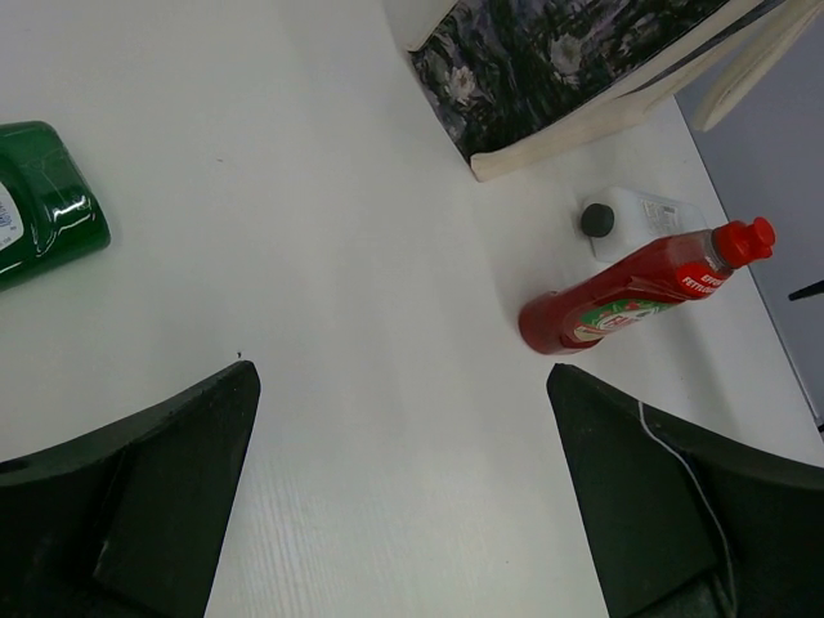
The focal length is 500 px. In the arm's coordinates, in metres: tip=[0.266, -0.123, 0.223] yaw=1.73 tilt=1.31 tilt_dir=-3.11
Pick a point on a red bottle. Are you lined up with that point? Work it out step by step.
Red bottle: pixel (679, 269)
Where the gripper would land if lowered vertically: (260, 460)
Offset right in the image ≈ 0.236 m
Offset up in the image ≈ 0.126 m
Image right, in the arm's axes = (cos(yaw), sin(yaw)) = (cos(1.73), sin(1.73)) = (-0.159, 0.987)
Image up, in the arm's axes = (-sin(yaw), cos(yaw)) = (-0.987, -0.159)
Move = offset right * image right + offset up * image up = 0.236 * (-0.159, 0.987) + 0.126 * (-0.987, -0.159) = (-0.162, 0.213) m
New position = tip + move = (0.266, -0.123) + (-0.162, 0.213) = (0.104, 0.090) m
Distance to move = sqrt((-0.162)^2 + 0.213^2) = 0.268 m
Lined up (within 0.02 m)? 0.268 >= 0.02, so no
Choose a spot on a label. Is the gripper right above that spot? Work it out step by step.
Label: pixel (619, 314)
Where the gripper would land if lowered vertically: (260, 460)
Offset right in the image ≈ 0.245 m
Offset up in the image ≈ 0.119 m
Image right, in the arm's axes = (cos(yaw), sin(yaw)) = (cos(1.73), sin(1.73)) = (-0.159, 0.987)
Image up, in the arm's axes = (-sin(yaw), cos(yaw)) = (-0.987, -0.159)
Move = offset right * image right + offset up * image up = 0.245 * (-0.159, 0.987) + 0.119 * (-0.987, -0.159) = (-0.156, 0.223) m
New position = tip + move = (0.266, -0.123) + (-0.156, 0.223) = (0.110, 0.100) m
Distance to move = sqrt((-0.156)^2 + 0.223^2) = 0.272 m
Lined up (within 0.02 m)? 0.272 >= 0.02, so no
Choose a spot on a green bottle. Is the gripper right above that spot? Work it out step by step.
Green bottle: pixel (53, 224)
Where the gripper would land if lowered vertically: (260, 460)
Offset right in the image ≈ -0.137 m
Offset up in the image ≈ 0.111 m
Image right, in the arm's axes = (cos(yaw), sin(yaw)) = (cos(1.73), sin(1.73)) = (-0.159, 0.987)
Image up, in the arm's axes = (-sin(yaw), cos(yaw)) = (-0.987, -0.159)
Move = offset right * image right + offset up * image up = -0.137 * (-0.159, 0.987) + 0.111 * (-0.987, -0.159) = (-0.088, -0.153) m
New position = tip + move = (0.266, -0.123) + (-0.088, -0.153) = (0.178, -0.276) m
Distance to move = sqrt((-0.088)^2 + (-0.153)^2) = 0.177 m
Lined up (within 0.02 m)? 0.177 >= 0.02, so no
